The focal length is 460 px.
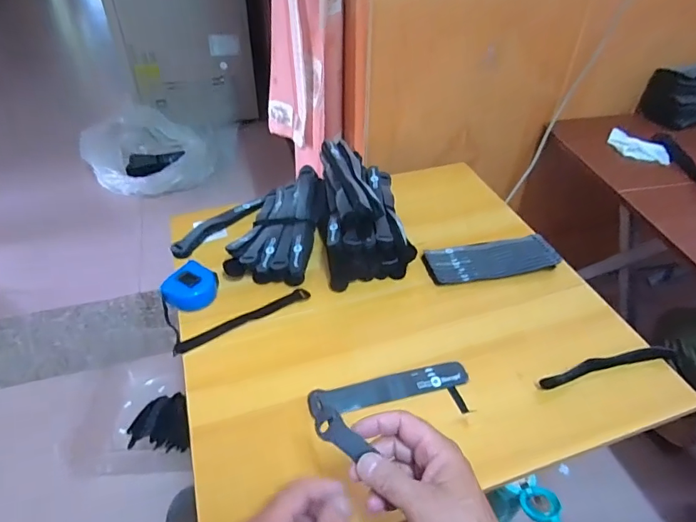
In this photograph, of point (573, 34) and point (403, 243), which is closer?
point (403, 243)

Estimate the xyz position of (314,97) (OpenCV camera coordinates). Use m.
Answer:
(-0.072, -0.351, 0.980)

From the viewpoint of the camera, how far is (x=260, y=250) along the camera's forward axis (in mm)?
697

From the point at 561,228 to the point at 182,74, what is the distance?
1.573 meters

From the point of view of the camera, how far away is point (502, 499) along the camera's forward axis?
0.789m

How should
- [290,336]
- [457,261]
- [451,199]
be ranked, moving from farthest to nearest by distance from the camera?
[451,199]
[457,261]
[290,336]

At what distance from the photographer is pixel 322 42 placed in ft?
2.944

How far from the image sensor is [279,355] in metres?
0.628

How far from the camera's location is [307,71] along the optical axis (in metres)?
0.957

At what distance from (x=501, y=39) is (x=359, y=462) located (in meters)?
0.829

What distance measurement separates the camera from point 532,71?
0.951 metres

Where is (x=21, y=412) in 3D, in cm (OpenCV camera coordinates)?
(-71.7, 33.2, 100.5)

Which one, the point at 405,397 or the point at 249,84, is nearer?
the point at 405,397

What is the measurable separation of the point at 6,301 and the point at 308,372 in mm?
1155

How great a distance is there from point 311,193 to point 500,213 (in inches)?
13.53

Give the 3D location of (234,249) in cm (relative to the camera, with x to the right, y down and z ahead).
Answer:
(-17.1, -1.7, 69.0)

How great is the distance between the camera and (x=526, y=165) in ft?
3.561

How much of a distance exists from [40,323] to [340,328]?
1.031 metres

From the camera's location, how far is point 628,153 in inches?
35.72

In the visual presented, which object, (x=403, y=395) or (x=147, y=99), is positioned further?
(x=147, y=99)

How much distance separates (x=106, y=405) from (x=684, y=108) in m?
1.398

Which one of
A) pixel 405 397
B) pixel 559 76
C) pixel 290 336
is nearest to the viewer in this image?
pixel 405 397

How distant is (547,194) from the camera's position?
1.046m
